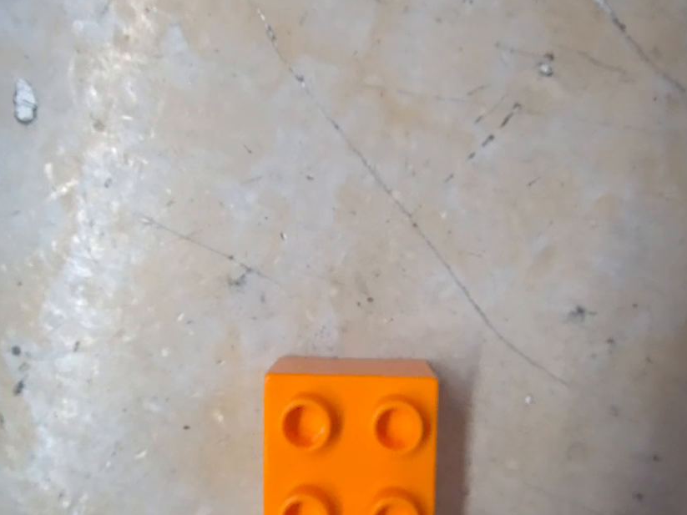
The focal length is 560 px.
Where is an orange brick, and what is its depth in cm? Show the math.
Location: (351, 411)
Edge pixels: (263, 455), (435, 460)
Span in pixels = √((435 − 263)² + (460 − 455)²) = 172 px
Real span ≈ 3.2 cm
Distance from the camera = focal length × real span ÷ span in pixels = 560 × 3.2 ÷ 172 = 10.4 cm
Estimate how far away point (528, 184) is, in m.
0.12
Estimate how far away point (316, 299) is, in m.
0.12
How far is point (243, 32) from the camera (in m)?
0.12
